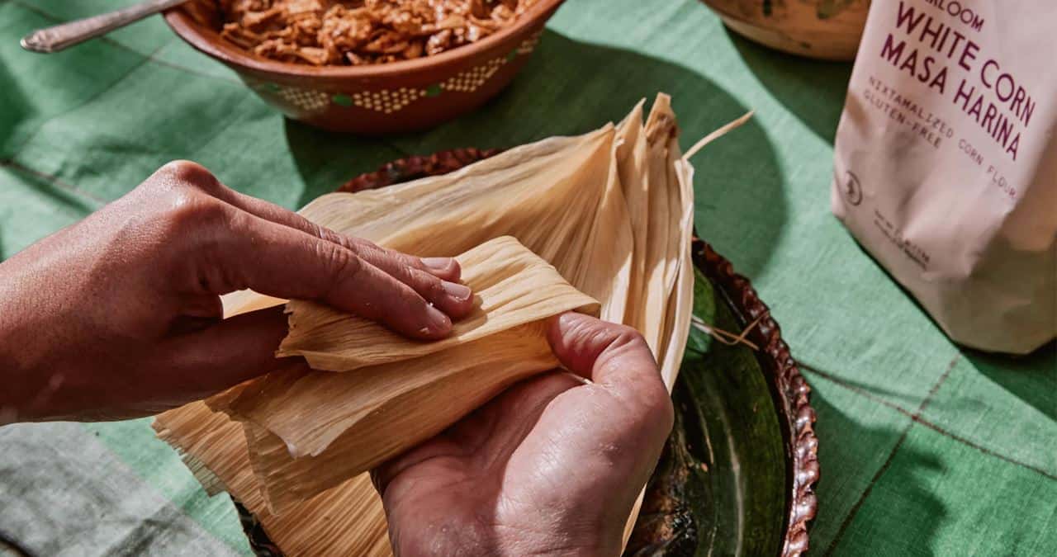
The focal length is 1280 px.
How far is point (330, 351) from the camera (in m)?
0.44
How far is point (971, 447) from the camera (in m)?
0.54
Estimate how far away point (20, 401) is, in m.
0.43
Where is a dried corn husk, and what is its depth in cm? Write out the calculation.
Location: (493, 312)
Opposite edges: (280, 353), (562, 280)
Span in the image = sqrt((562 - 280)**2 + (353 - 280)**2) = 291 px
Actual span ~ 10.5 cm
Distance = focal length * actual span / span in the image = 1280 * 10.5 / 291 = 46.2 cm
